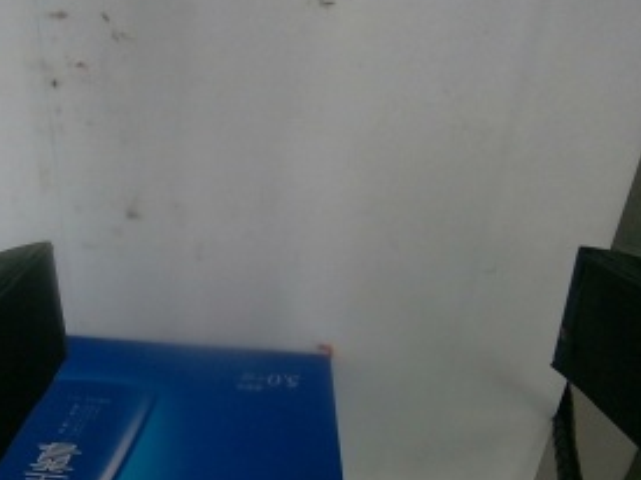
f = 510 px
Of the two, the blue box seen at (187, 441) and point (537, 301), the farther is point (537, 301).
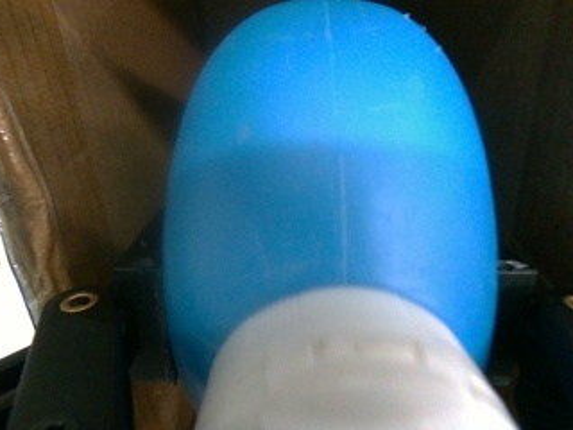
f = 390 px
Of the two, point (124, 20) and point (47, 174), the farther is point (124, 20).
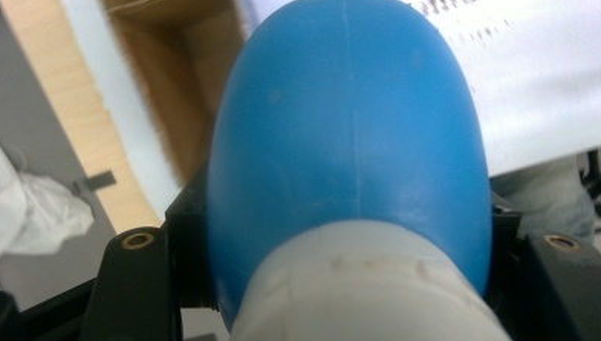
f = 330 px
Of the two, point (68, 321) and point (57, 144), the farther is point (57, 144).
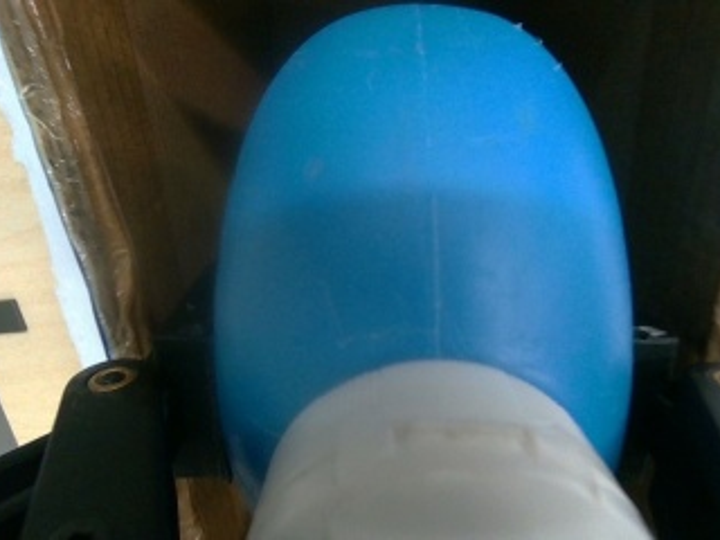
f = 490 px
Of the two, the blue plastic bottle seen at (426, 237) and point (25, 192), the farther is point (25, 192).
